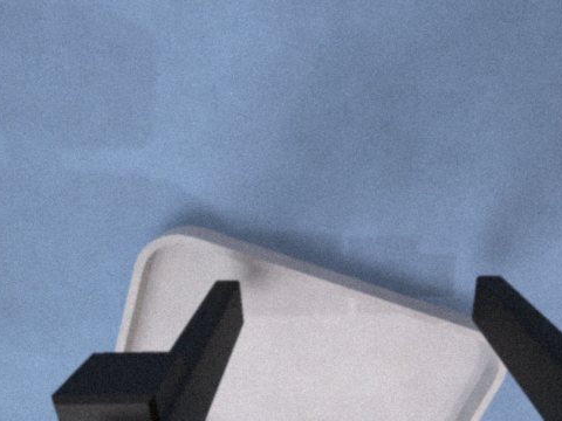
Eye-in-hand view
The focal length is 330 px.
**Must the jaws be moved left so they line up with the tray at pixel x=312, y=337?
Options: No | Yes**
Yes

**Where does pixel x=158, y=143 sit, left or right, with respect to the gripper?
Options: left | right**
left

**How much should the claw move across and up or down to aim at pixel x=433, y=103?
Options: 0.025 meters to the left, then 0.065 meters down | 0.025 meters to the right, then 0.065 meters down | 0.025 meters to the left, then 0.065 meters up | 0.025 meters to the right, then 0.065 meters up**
0.025 meters to the right, then 0.065 meters up

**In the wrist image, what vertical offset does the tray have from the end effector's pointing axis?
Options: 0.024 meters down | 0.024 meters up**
0.024 meters down

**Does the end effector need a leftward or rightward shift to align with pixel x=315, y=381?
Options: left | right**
left

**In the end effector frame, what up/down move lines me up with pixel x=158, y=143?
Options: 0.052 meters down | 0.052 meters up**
0.052 meters up

